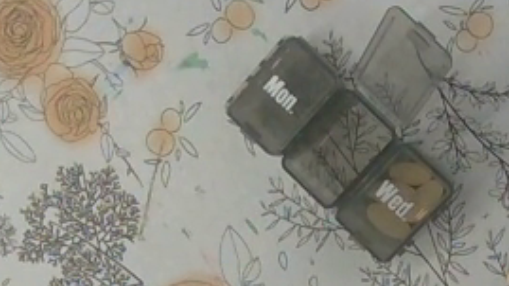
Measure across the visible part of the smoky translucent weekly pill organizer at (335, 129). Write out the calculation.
True span ≈ 8.2 cm
Opposite edges: (290, 38), (452, 192)
Span in pixels = √((452 − 290)² + (192 − 38)²) = 224 px
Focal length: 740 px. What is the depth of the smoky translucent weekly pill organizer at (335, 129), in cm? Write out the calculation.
Distance from the camera = focal length × true span / span in pixels = 740 × 8.2 / 224 = 27.1 cm
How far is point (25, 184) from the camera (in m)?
0.322
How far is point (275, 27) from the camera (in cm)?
29.6
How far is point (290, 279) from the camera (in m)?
0.301
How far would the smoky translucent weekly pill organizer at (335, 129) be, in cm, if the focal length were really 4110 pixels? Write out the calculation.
Distance from the camera = focal length × true span / span in pixels = 4110 × 8.2 / 224 = 150.5 cm
